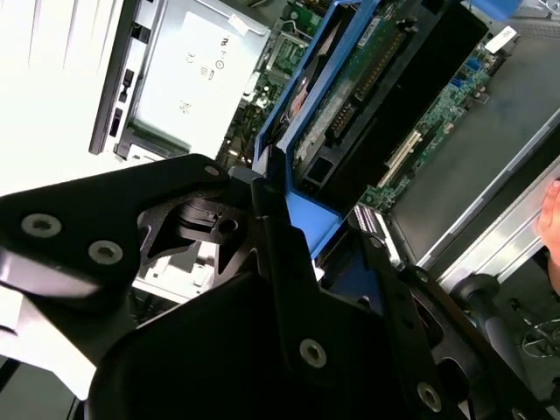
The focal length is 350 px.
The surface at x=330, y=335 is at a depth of 2.8 in.
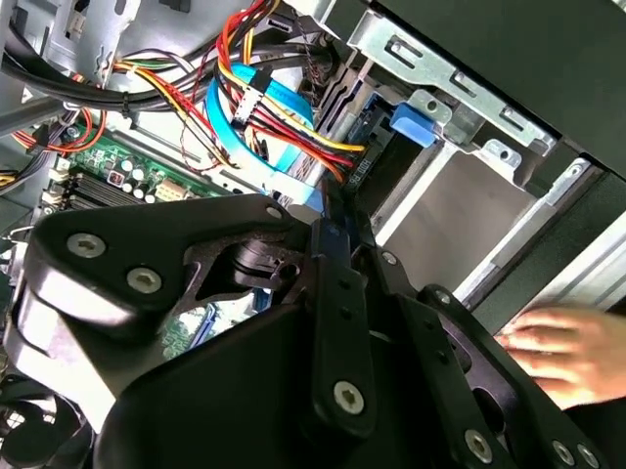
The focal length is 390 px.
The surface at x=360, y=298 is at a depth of 3.6 in.
